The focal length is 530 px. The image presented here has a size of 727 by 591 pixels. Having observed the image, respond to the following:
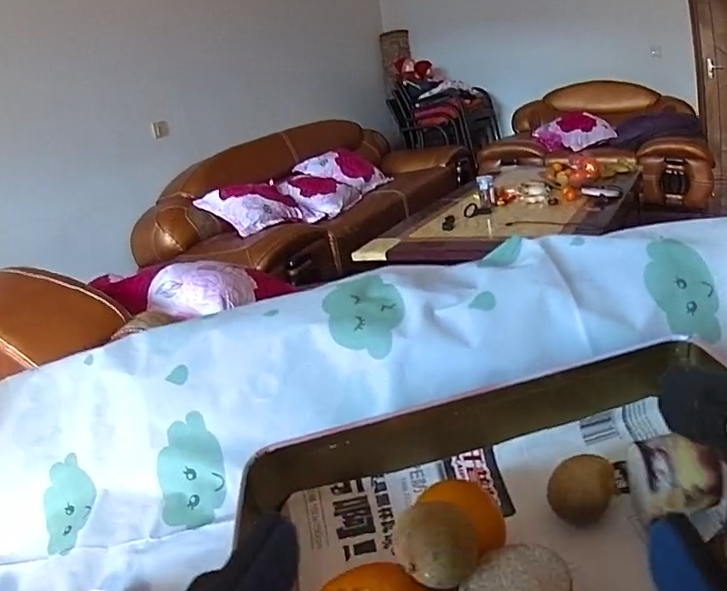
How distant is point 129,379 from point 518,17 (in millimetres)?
4434

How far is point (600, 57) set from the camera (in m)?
3.581

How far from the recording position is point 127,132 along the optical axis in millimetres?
2520

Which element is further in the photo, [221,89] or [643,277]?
[221,89]

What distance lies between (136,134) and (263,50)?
1.178m

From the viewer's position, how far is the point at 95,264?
240.0cm

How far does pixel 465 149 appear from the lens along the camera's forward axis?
366.0cm

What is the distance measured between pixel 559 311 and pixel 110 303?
3.733 feet

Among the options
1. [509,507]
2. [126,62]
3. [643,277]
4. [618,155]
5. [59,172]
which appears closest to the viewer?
[509,507]

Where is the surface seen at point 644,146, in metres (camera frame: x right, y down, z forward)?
(1.684, -1.001, 2.829)

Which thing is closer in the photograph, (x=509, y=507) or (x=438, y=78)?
(x=509, y=507)

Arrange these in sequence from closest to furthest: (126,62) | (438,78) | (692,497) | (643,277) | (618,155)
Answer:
(692,497), (643,277), (126,62), (618,155), (438,78)

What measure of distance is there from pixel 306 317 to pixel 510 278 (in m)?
0.113

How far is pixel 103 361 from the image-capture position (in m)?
0.303

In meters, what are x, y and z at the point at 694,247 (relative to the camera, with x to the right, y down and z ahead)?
(0.189, -0.035, 0.260)

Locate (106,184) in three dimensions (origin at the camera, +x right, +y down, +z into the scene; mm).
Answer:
(-1343, -608, 2439)

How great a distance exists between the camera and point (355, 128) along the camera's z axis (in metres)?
3.700

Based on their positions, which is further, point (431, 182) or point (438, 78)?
point (438, 78)

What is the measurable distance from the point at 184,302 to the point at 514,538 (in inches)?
48.41

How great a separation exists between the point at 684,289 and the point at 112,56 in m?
2.947

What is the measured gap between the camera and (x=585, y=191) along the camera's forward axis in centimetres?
185.5

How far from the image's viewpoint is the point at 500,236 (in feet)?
5.141

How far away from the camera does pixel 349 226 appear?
2486mm
